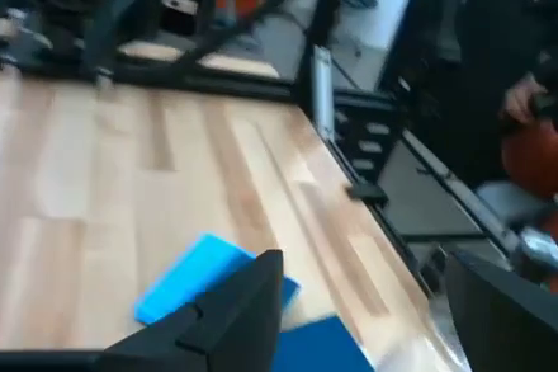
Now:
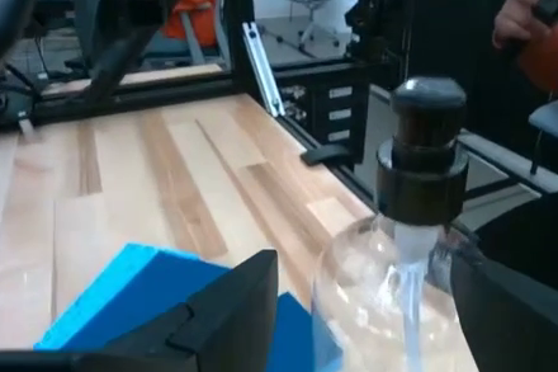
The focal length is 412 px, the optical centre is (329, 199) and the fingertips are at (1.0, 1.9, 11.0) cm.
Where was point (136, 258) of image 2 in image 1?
[215, 250]
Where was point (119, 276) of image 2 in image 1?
[203, 263]
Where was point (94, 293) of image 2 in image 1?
[181, 274]
